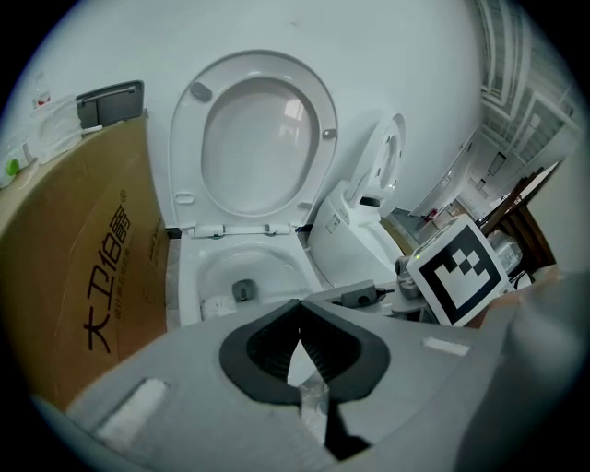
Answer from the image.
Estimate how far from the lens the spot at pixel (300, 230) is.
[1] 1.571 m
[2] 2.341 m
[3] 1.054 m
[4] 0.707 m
[3]

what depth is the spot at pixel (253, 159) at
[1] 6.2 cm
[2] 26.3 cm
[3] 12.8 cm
[2]

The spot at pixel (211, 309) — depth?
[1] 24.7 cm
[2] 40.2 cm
[1]

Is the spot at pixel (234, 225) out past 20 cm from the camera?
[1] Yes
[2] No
[1]

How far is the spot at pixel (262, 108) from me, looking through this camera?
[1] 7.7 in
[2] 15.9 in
[1]

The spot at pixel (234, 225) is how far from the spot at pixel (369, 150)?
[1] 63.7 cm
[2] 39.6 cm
[1]

